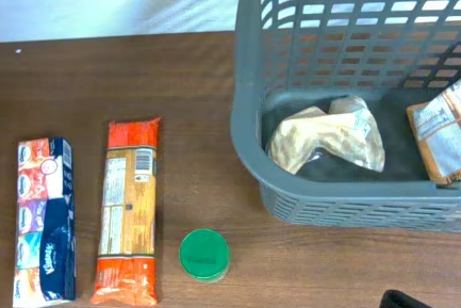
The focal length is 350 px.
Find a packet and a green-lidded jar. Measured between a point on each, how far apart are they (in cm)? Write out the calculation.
Packet: at (125, 277), depth ≈ 50.6 cm
Green-lidded jar: at (204, 250), depth ≈ 45.3 cm
Gap in the image plane ≈ 12.6 cm
Depth gap = 50.6 − 45.3 = 5.3 cm
Straight-line distance = √(gap in the image plane² + depth gap²) = √(12.6² + 5.3²) = 13.7 cm
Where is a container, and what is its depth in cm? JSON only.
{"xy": [382, 51], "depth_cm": 48.9}
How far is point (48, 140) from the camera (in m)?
0.56
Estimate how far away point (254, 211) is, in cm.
54.9
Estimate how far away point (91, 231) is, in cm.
56.6
